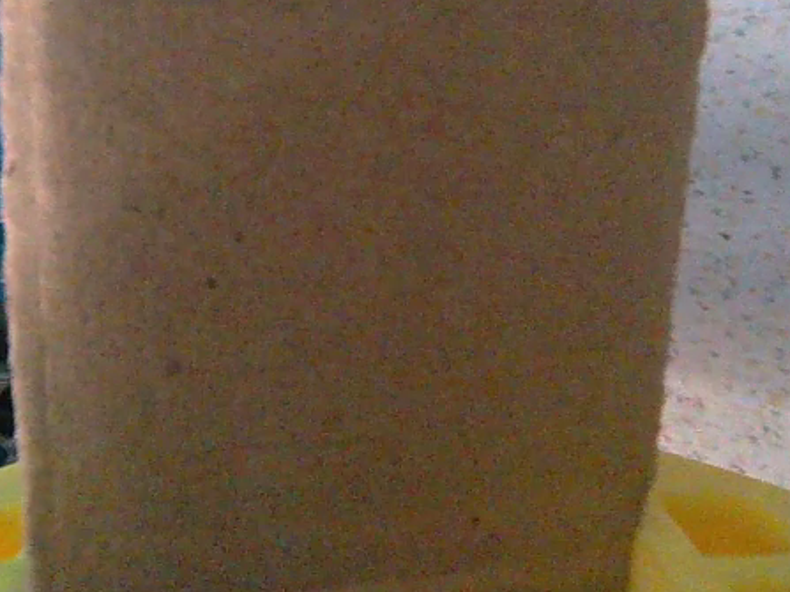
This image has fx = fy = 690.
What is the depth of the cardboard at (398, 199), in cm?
5.7
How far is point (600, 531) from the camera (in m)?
0.062
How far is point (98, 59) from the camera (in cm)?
4.9
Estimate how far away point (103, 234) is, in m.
0.051
